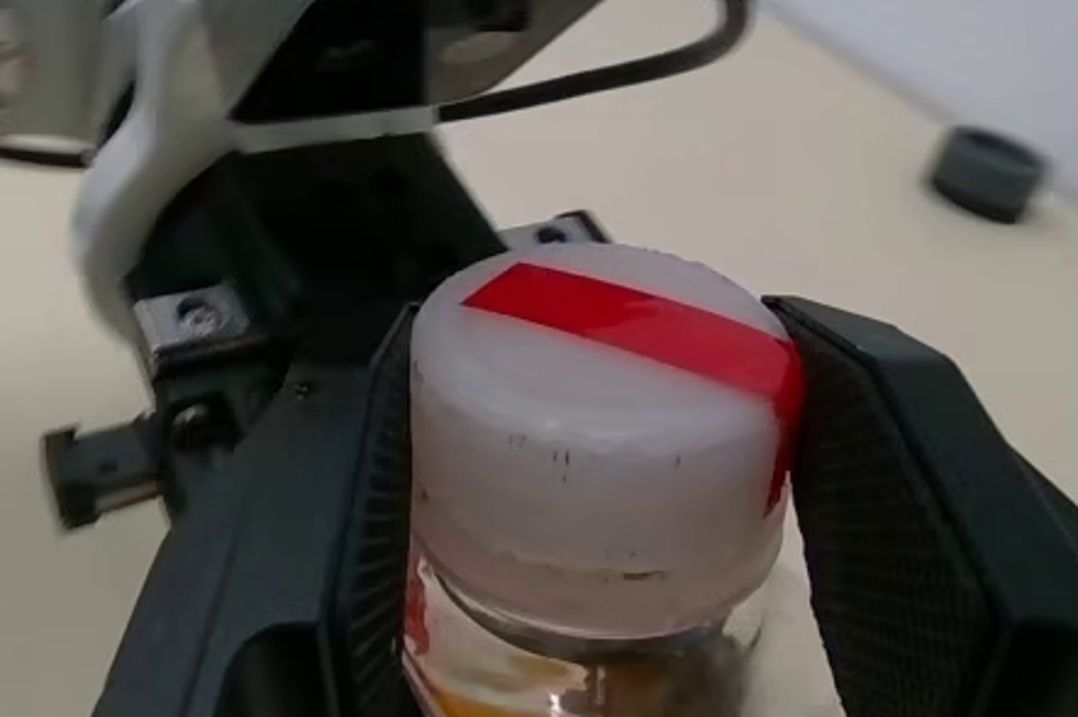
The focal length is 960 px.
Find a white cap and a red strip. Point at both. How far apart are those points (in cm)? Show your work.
White cap: pixel (601, 388), depth ≈ 8.5 cm
Red strip: pixel (657, 328), depth ≈ 9.3 cm
Difference across the image ≈ 0.8 cm
Depth difference = 9.3 - 8.5 = 0.8 cm
Distance = √(difference across the image² + depth difference²) = √(0.8² + 0.8²) = 1.1 cm
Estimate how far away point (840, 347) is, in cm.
8.6
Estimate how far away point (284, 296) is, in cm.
13.9
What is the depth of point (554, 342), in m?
0.09
